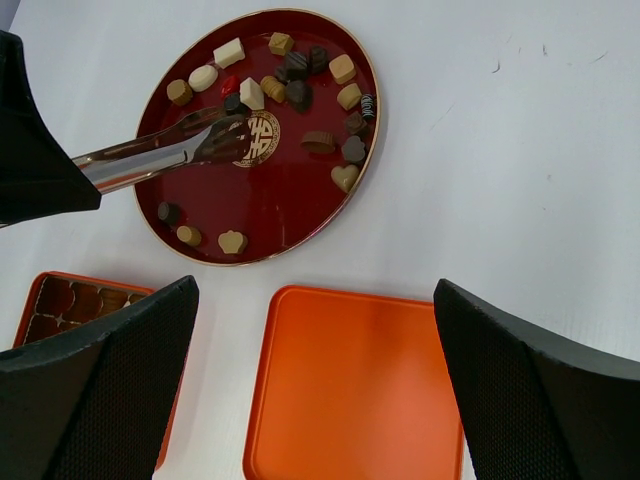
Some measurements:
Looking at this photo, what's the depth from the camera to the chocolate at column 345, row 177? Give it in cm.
38.0cm
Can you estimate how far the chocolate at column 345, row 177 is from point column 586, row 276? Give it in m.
0.219m
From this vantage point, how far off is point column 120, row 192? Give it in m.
0.498m
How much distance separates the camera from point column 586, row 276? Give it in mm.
304mm
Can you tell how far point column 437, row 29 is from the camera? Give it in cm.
39.9cm
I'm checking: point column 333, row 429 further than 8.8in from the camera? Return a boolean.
true
